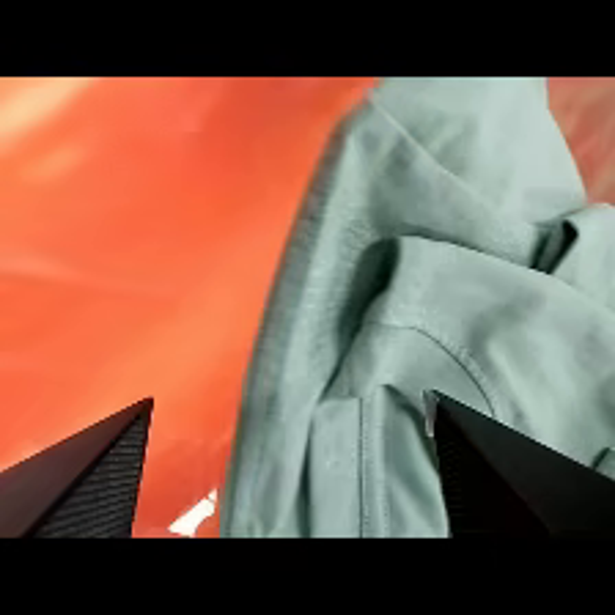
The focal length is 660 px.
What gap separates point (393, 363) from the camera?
25.8 cm

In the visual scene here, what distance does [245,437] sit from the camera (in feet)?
0.750

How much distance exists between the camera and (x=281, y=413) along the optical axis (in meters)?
0.230

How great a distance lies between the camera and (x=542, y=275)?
11.88 inches

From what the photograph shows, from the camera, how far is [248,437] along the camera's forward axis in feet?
0.751

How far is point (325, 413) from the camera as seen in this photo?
24.4 cm

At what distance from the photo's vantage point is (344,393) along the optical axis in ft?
0.812

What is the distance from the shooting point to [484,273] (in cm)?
28.1

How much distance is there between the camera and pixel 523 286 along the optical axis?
296mm
